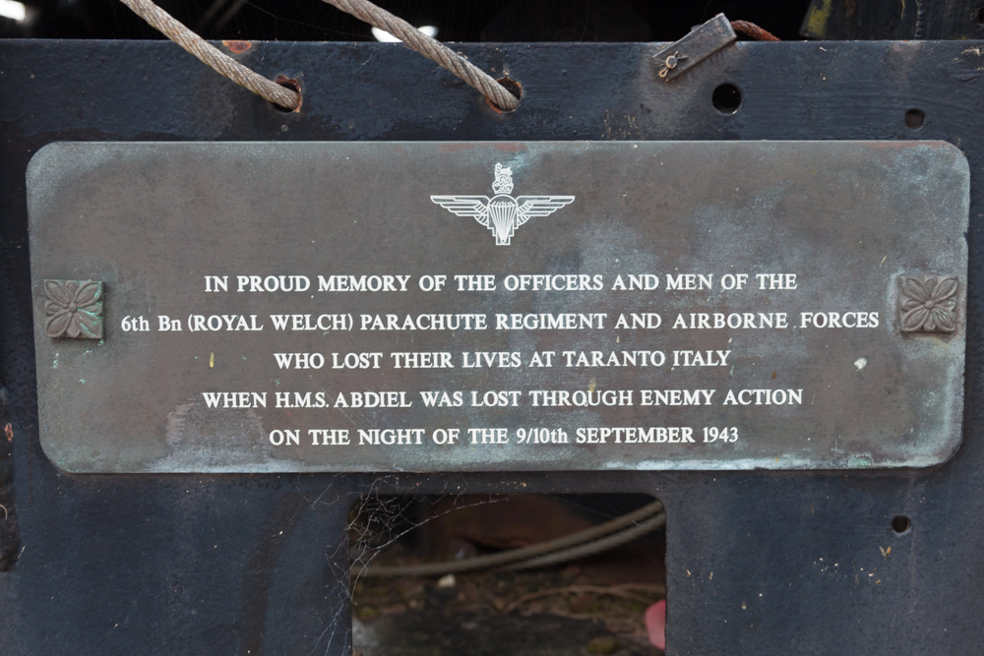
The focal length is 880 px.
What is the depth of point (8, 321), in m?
0.576
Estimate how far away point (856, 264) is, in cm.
56.2
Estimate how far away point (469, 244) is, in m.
0.562
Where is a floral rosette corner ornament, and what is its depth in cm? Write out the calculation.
Position in the image: (74, 309)
Edge pixels: (50, 280), (97, 338)
Size in pixels = sqrt((97 - 50)^2 + (338 - 280)^2) = 75 px
Actual size: about 4.8 cm
Distance from the camera = focal length * actual size / size in pixels = 880 * 4.8 / 75 = 56.3 cm
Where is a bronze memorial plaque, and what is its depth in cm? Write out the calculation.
Position in the image: (502, 307)
Edge pixels: (33, 307), (963, 300)
Size in pixels = sqrt((963 - 33)^2 + (307 - 300)^2) = 930 px
Actual size: about 59.8 cm
Distance from the camera = focal length * actual size / size in pixels = 880 * 59.8 / 930 = 56.6 cm
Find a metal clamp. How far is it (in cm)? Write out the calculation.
Position in the image: (695, 47)
Edge pixels: (658, 70), (730, 25)
Size in pixels = sqrt((730 - 658)^2 + (70 - 25)^2) = 85 px
Actual size: about 5.5 cm
Distance from the camera = focal length * actual size / size in pixels = 880 * 5.5 / 85 = 56.9 cm
